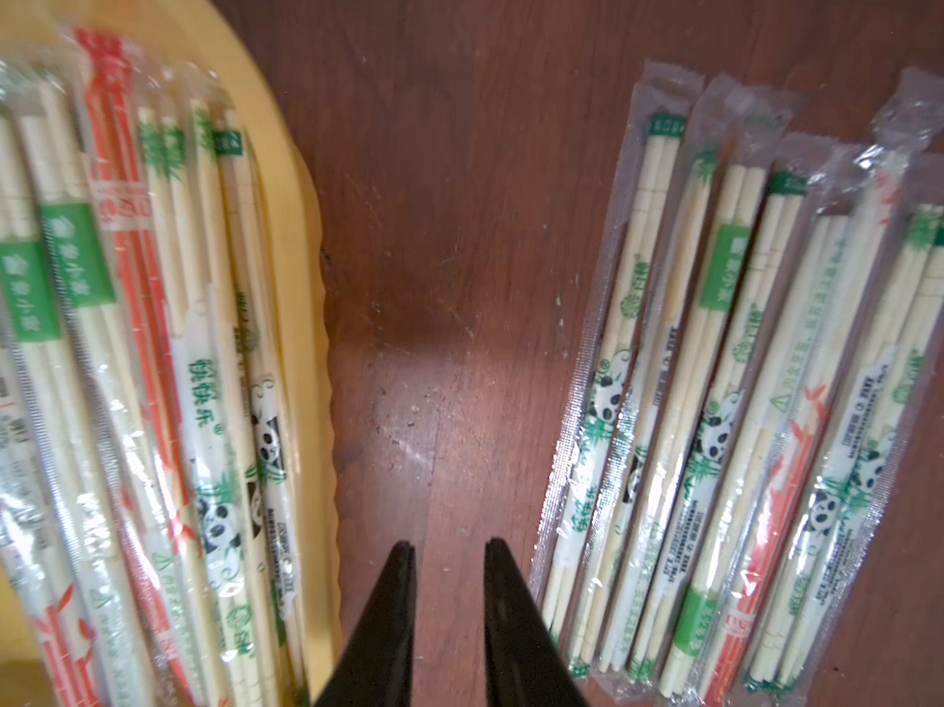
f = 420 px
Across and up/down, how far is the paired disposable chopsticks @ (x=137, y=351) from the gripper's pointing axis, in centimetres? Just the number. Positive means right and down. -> -9.3, -3.0
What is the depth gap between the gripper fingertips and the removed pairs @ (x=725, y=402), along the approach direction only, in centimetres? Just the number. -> 6.6
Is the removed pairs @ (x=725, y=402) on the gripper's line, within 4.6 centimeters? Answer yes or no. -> no
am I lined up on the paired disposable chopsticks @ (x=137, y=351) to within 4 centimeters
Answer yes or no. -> no
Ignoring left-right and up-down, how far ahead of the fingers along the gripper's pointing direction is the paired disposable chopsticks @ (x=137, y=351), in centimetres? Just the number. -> 4.2
